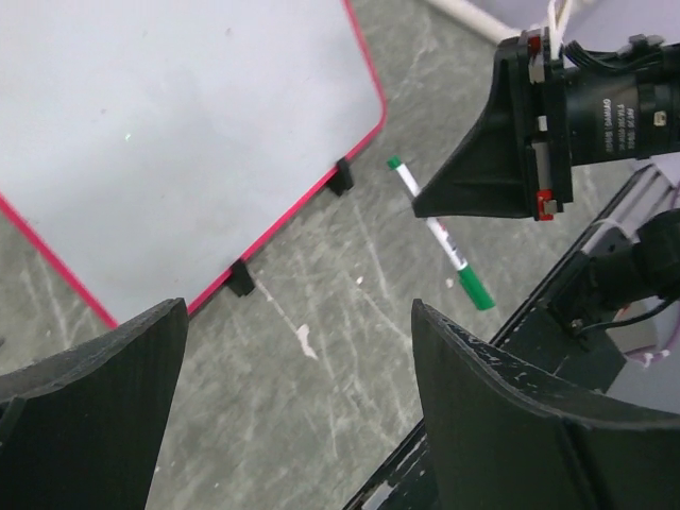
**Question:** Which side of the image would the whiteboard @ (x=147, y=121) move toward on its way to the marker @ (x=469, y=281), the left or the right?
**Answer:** Right.

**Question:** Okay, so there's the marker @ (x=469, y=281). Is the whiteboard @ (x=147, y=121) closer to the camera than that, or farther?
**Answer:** Closer.

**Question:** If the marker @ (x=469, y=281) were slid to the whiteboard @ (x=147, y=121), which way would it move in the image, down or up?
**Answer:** Up.

